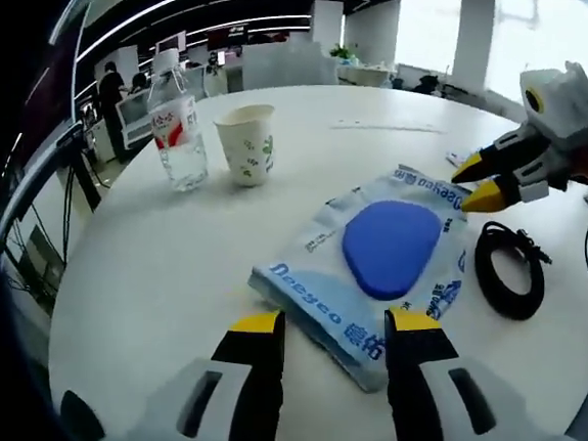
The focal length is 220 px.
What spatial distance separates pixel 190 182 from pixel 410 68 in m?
3.038

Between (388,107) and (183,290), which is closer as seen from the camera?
(183,290)

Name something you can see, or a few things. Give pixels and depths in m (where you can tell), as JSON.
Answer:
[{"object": "black cable coil", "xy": [509, 266]}, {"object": "water bottle", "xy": [176, 123]}, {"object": "clear plastic packet", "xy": [317, 281]}, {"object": "white round table", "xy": [153, 276], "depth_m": 0.164}]

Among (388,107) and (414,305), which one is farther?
(388,107)

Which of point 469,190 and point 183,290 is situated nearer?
point 183,290

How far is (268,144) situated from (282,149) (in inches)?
3.88

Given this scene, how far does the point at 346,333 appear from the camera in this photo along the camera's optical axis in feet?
0.374

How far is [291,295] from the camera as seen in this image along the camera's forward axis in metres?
0.129

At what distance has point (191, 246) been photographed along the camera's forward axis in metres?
0.188

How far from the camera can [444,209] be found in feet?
0.597

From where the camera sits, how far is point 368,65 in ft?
8.618

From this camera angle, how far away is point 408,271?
137mm

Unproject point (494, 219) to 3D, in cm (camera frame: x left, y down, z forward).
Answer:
(-24.3, -0.2, 18.1)

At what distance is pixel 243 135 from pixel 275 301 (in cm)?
15.3

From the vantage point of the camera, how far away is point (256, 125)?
0.636ft

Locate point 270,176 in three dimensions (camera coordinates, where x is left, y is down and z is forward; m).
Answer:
(0.030, -0.054, 0.262)

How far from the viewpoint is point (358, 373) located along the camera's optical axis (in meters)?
0.099

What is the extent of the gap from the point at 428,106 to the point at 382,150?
0.546 meters
